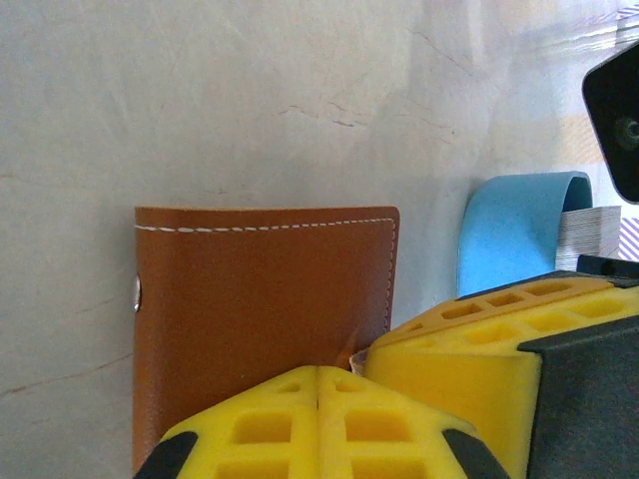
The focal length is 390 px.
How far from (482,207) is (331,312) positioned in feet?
0.388

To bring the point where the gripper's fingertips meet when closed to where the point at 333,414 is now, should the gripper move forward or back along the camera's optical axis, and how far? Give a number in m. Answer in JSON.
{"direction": "back", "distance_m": 0.025}

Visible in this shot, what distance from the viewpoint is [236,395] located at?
0.075 metres

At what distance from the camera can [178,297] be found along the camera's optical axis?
0.227ft

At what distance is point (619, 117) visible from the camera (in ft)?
0.363

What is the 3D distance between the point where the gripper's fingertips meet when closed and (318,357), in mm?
7

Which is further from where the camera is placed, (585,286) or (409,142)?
(409,142)

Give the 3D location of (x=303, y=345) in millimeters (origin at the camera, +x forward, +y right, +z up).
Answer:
(92, -3, -25)

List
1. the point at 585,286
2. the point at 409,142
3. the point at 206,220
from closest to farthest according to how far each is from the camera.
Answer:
the point at 206,220
the point at 585,286
the point at 409,142

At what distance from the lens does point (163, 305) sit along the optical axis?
68mm

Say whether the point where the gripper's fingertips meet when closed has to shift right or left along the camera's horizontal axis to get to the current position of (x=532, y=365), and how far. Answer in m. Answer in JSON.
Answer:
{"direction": "right", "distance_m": 0.039}

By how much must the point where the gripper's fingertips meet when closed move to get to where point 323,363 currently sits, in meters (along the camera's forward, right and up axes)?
(0.005, 0.002, 0.004)

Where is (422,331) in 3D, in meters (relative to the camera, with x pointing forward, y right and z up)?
(0.098, 0.027, -0.023)

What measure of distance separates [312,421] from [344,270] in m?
0.041

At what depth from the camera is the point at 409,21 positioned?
0.146 m

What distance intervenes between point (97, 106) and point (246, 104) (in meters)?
0.034

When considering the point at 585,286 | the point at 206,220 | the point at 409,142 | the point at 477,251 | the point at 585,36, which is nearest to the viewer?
the point at 206,220

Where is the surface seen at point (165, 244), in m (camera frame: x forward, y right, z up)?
(0.067, -0.025, -0.001)

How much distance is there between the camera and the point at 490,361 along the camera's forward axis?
0.074m

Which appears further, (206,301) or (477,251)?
(477,251)

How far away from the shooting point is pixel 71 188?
0.067m

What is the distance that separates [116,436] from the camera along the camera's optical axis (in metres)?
0.076

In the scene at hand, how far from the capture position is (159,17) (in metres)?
0.076

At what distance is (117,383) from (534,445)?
80mm

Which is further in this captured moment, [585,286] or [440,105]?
[440,105]

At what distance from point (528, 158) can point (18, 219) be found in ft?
0.987

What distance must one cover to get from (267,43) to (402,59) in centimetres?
6.8
